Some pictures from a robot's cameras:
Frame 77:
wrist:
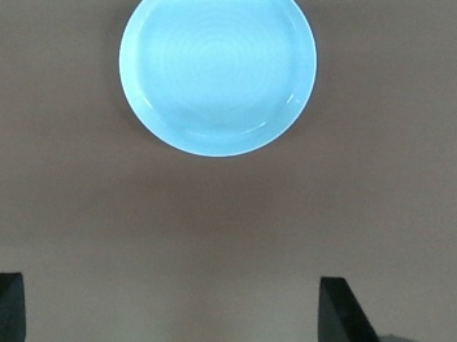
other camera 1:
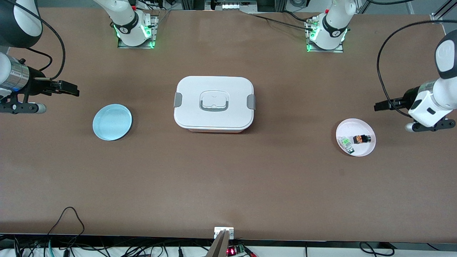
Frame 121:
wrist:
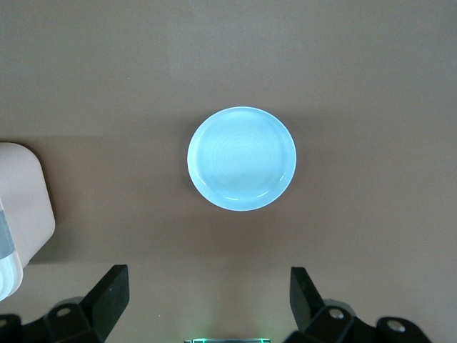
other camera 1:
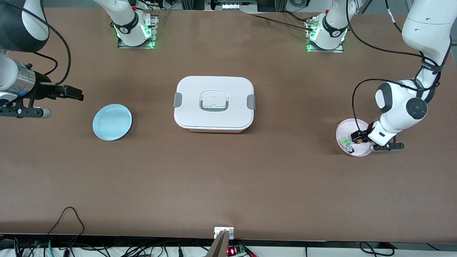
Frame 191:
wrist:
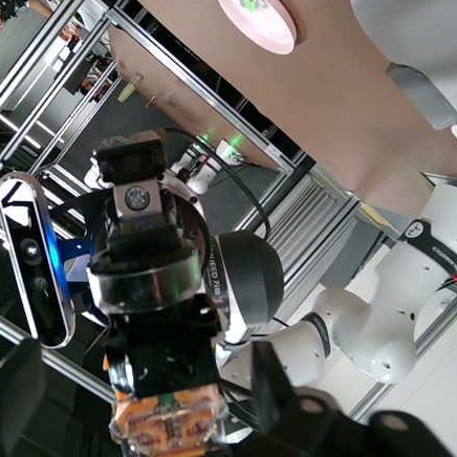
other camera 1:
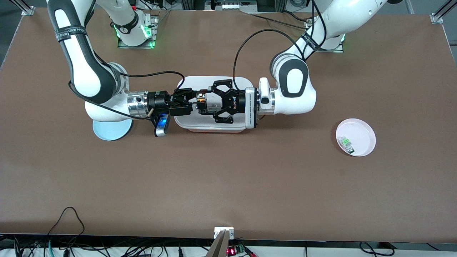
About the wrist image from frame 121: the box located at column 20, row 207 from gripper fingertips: 0.393 meters
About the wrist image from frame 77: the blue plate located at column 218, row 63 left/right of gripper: Right
